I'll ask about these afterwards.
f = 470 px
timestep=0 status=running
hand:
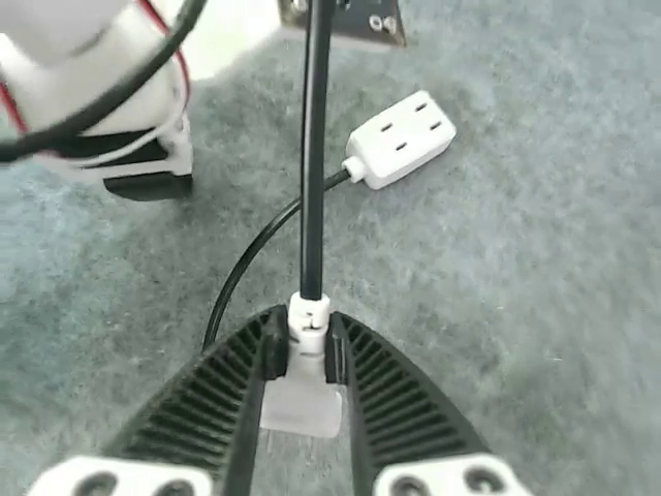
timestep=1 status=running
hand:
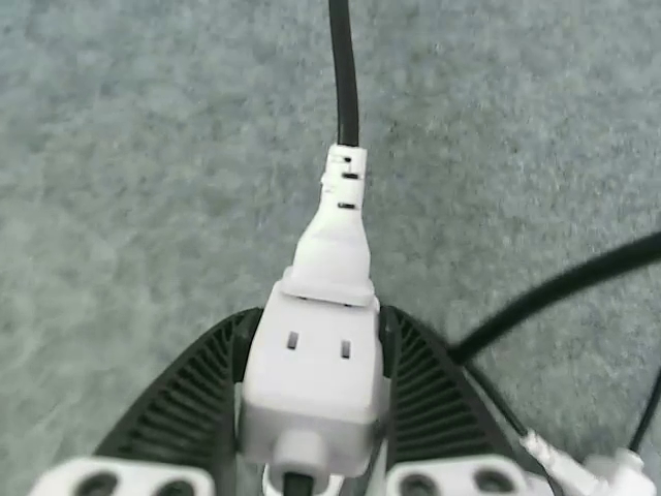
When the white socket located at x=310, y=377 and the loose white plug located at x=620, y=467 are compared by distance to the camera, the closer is the white socket.
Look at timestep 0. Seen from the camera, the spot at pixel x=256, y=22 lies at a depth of 253 mm.
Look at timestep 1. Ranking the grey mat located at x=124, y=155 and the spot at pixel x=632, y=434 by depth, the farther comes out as the spot at pixel x=632, y=434.
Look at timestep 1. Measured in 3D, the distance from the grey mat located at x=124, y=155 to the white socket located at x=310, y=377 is 142 mm.
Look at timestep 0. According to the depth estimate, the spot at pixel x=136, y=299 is 221 mm from the camera.
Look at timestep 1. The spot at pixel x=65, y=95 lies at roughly 198 mm from the camera.
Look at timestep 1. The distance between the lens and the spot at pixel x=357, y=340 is 116 mm.
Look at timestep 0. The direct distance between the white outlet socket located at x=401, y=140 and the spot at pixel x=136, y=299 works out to 146 mm.
